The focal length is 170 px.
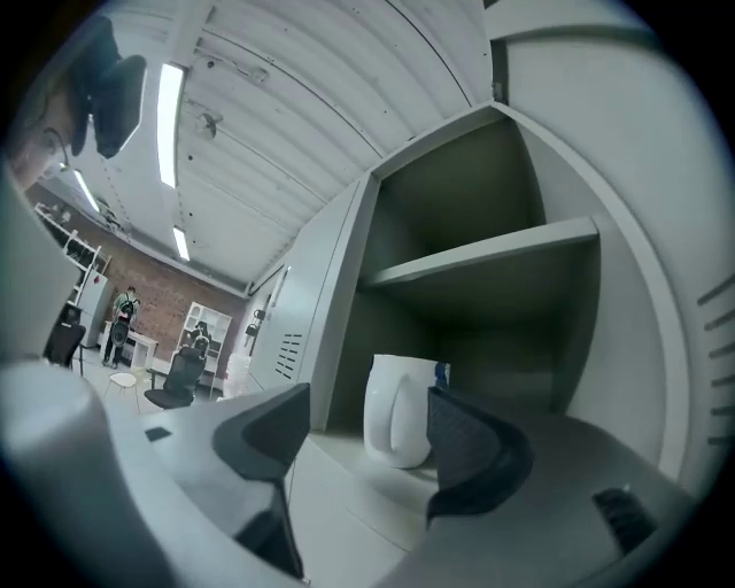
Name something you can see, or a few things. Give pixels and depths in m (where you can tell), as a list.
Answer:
- shelf (484, 258): 0.145 m
- cup (400, 408)

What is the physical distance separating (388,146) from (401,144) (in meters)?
0.096

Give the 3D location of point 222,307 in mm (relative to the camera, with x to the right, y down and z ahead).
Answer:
(-3522, 190, 3508)

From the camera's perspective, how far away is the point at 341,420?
0.560 ft

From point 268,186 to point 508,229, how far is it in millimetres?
1994

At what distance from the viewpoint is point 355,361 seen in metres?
0.205

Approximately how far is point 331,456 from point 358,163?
164.5cm

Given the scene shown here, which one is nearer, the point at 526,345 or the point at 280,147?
the point at 526,345

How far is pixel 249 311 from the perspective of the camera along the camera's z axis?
358.9cm

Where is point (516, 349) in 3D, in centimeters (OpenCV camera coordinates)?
(34.9, 11.8, 32.4)

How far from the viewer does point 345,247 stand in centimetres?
22.7

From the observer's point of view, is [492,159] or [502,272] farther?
[492,159]

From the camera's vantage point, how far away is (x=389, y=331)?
0.264 metres

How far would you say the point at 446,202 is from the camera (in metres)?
0.304

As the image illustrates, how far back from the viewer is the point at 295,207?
1.691 metres

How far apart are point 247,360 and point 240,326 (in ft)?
9.971

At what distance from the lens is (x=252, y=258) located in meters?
2.864

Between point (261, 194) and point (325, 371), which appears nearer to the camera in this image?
point (325, 371)
